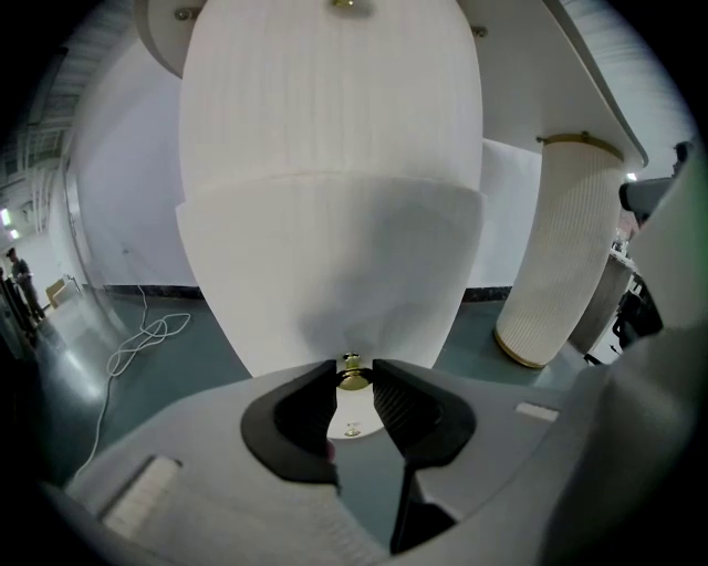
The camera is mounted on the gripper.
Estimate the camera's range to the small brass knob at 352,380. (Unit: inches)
about 3.7 inches
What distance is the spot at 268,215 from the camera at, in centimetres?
about 7.4 centimetres
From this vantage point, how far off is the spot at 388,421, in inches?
about 3.1 inches
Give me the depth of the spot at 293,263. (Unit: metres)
about 0.086 metres
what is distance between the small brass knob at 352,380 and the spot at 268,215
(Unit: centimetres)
about 10.5 centimetres
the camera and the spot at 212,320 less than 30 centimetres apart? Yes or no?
no
